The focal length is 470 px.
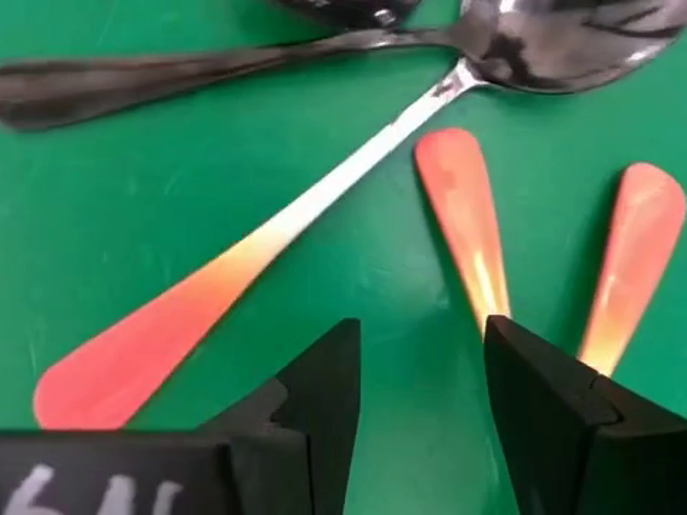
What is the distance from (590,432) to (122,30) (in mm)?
133

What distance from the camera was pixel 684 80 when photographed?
13.4 centimetres

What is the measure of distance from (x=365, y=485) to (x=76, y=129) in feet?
0.39

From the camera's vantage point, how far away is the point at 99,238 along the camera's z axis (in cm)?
11.8

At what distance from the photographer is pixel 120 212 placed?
0.12 meters

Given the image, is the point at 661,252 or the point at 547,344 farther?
the point at 661,252

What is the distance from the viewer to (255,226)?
12.0cm

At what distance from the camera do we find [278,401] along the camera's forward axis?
0.217ft

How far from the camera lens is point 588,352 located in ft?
0.39

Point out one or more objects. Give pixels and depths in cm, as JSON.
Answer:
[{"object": "orange-handled spoon", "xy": [465, 245], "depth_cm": 11.9}]

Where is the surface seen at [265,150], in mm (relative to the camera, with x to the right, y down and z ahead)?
(-20, -28, 121)

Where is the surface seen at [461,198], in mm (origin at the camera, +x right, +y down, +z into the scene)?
(31, -15, 119)

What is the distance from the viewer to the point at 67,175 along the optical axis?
118 mm

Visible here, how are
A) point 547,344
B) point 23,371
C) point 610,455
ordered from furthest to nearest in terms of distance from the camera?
1. point 23,371
2. point 547,344
3. point 610,455

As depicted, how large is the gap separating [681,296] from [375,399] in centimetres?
9.9

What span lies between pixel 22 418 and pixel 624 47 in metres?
0.18

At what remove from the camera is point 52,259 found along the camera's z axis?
11.7cm

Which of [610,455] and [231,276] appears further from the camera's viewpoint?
[231,276]
